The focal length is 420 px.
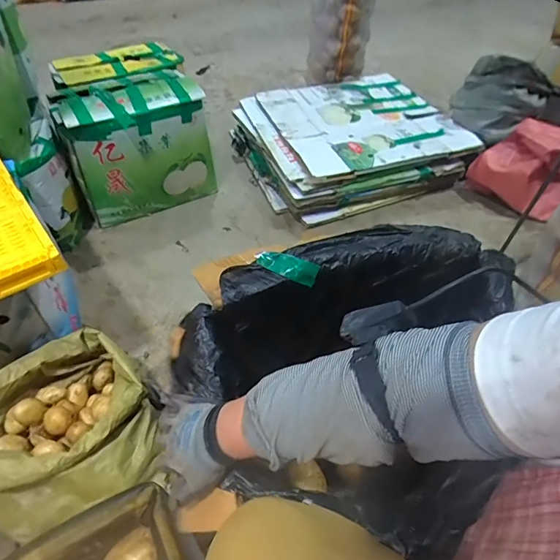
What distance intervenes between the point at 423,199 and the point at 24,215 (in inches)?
51.04

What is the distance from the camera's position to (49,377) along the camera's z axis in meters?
0.84

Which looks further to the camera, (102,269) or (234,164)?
(234,164)

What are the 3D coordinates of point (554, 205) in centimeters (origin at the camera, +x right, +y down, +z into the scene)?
(98.4, -26.6, 151.0)

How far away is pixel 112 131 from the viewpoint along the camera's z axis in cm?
123.6

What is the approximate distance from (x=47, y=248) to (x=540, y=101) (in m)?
1.87

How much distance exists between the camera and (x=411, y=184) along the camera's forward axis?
5.093ft

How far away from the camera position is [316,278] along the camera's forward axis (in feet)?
2.09

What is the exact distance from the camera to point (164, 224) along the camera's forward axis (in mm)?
1471

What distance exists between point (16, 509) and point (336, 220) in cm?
116.3

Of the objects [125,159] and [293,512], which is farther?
[125,159]

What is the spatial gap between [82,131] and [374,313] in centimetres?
114.6

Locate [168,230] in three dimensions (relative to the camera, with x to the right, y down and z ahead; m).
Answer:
(-0.382, -0.169, 1.442)

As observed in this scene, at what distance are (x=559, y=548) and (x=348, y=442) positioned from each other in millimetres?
168

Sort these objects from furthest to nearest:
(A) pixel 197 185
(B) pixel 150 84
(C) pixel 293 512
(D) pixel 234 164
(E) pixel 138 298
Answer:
(D) pixel 234 164 → (A) pixel 197 185 → (B) pixel 150 84 → (E) pixel 138 298 → (C) pixel 293 512

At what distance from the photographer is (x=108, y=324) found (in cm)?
112.5

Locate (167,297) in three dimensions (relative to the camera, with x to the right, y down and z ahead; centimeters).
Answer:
(-31.8, 4.8, 118.4)

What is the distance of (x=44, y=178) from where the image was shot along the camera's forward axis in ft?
3.97

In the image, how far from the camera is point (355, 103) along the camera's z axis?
171.7 cm

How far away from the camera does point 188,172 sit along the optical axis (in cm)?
146.4

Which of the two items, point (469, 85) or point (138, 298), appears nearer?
point (138, 298)

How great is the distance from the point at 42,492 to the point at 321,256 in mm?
596

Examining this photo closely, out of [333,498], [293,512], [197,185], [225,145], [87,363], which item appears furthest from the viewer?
[225,145]
